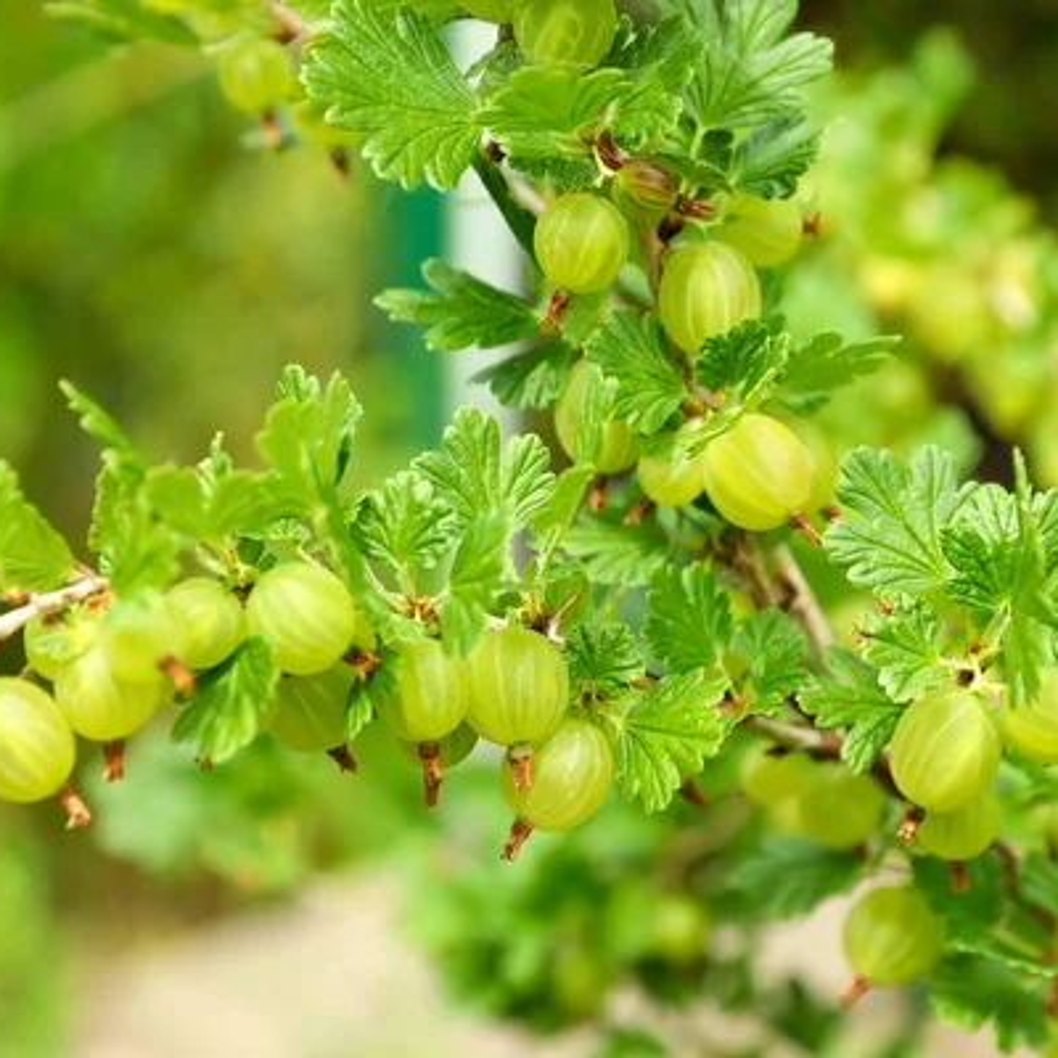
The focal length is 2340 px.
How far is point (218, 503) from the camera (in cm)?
25.3
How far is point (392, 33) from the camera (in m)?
0.277
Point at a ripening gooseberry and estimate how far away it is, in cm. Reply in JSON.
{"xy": [14, 739], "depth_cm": 26.2}
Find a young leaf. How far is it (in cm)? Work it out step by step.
Position in the image: (461, 310)
Endpoints: (379, 294), (538, 324)
Span in pixels = sqrt((538 - 379)^2 + (324 - 294)^2) = 162 px
Actual span ≈ 2.1 cm
Distance = focal length * actual span / span in pixels = 2340 * 2.1 / 162 = 30.3 cm
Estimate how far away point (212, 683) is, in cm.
26.1
